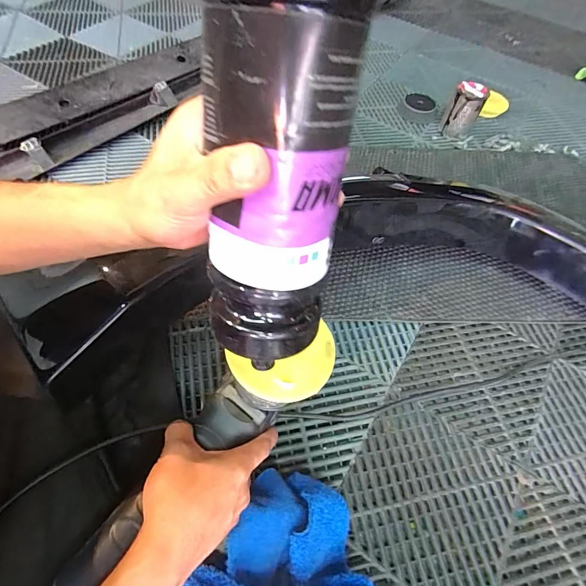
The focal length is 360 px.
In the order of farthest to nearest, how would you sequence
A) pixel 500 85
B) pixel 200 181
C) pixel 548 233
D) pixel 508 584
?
1. pixel 500 85
2. pixel 548 233
3. pixel 508 584
4. pixel 200 181

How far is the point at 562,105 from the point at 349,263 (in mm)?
850

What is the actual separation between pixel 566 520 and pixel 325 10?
599 mm

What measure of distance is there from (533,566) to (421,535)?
13.0 cm

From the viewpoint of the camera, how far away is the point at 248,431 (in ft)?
1.170

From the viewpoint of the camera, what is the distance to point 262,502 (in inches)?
13.84

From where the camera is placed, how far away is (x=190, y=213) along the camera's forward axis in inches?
7.75

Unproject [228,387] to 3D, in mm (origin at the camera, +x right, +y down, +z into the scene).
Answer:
(-67, 98, 371)

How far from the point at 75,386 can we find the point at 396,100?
93.1 centimetres

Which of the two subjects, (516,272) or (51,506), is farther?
(516,272)

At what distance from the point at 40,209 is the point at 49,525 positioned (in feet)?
0.902

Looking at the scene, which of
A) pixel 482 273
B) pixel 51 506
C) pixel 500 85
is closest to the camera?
pixel 51 506

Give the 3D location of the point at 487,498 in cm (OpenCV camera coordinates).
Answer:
(24.8, 26.2, 45.6)

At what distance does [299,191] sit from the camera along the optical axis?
0.178 metres

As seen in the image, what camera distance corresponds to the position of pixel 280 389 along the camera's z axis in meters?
0.303

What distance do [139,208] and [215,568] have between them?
0.982ft

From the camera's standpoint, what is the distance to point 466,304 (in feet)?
1.979

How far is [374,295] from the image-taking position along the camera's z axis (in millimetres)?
597

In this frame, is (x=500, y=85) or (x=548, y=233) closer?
(x=548, y=233)

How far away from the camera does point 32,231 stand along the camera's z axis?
9.39 inches

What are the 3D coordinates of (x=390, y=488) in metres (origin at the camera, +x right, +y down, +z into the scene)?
(0.124, 0.248, 0.455)

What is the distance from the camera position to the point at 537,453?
489mm
